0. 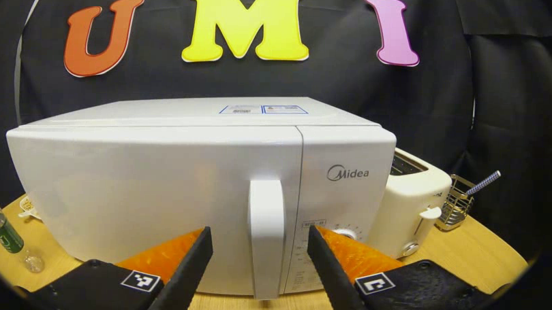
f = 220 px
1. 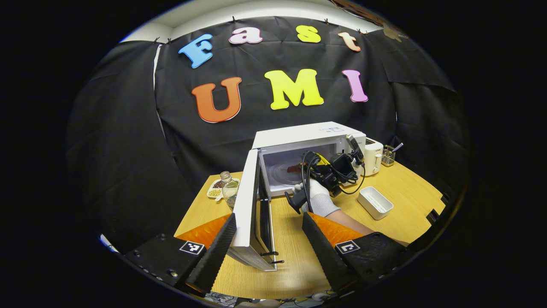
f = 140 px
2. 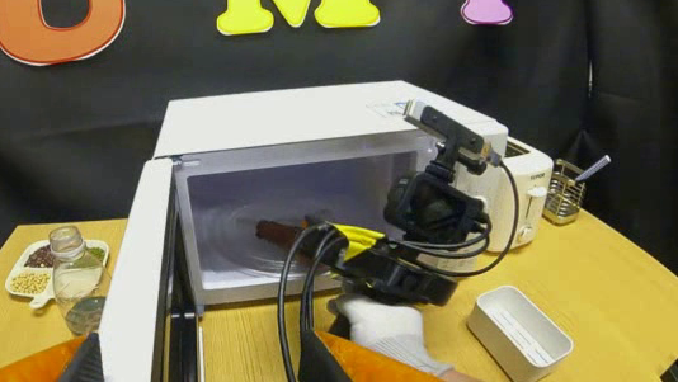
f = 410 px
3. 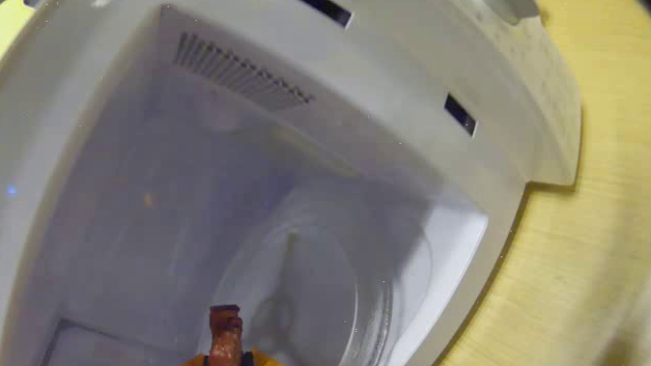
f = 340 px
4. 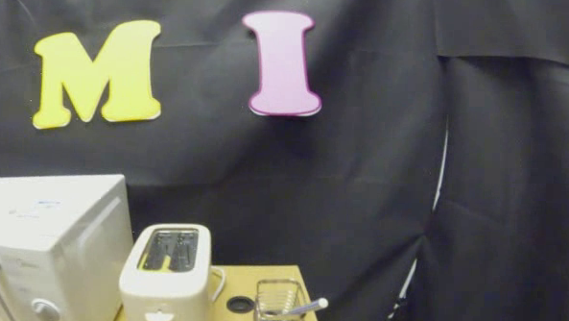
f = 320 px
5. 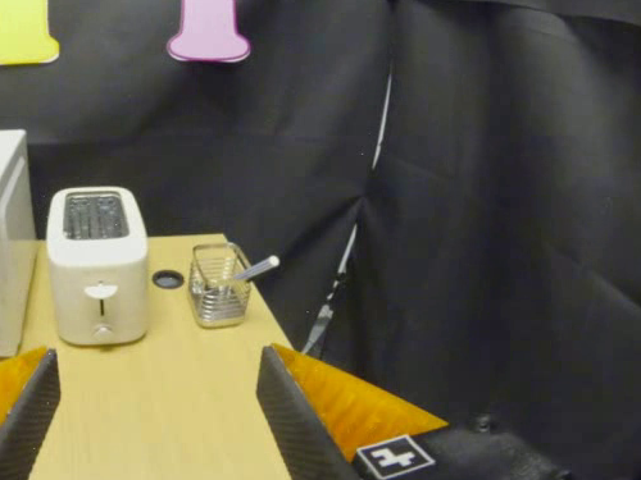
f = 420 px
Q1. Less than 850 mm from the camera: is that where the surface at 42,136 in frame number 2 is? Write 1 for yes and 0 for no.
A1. 1

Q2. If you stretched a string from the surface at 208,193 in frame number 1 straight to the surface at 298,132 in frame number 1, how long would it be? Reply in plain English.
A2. 491 mm or so.

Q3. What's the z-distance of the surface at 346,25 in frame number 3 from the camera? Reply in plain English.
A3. 117 mm or so.

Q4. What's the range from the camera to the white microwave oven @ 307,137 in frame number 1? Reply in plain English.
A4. 436 mm or so.

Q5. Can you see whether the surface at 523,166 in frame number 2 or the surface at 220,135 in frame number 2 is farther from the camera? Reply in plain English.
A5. I'd go with the surface at 523,166 in frame number 2.

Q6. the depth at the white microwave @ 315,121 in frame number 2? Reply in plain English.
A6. It's about 454 mm away.

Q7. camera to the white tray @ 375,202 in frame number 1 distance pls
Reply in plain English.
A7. I'd say 364 mm.

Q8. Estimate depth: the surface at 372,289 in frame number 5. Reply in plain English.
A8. 1148 mm.

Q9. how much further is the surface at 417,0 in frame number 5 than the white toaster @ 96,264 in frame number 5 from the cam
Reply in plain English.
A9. 368 mm, approximately.

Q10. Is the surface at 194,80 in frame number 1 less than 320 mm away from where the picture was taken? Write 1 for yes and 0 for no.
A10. 0

